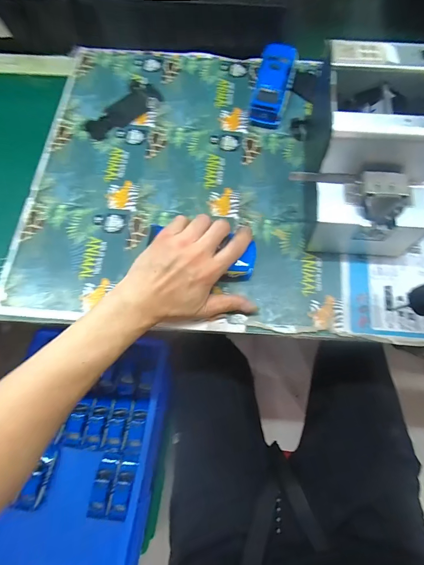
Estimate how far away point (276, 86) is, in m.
0.42
